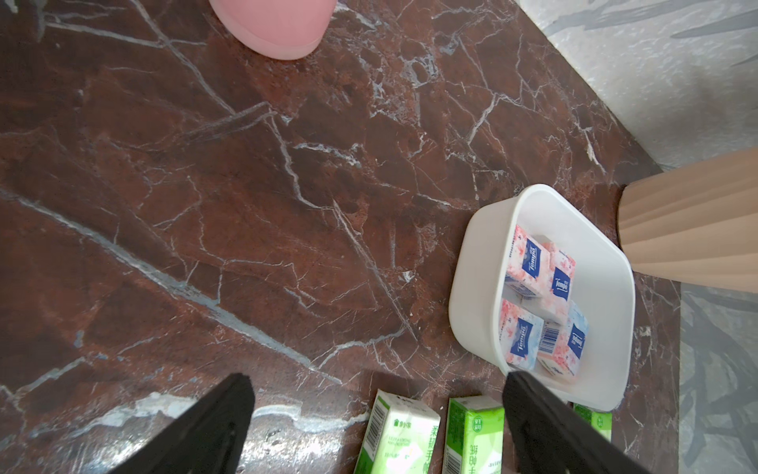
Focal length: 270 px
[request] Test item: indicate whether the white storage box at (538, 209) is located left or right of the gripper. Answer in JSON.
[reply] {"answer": "right"}
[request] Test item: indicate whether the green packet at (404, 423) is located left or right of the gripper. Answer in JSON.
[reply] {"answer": "right"}
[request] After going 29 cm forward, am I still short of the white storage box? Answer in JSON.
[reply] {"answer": false}
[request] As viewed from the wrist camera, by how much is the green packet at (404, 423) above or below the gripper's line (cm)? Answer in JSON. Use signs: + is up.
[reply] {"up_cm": -12}
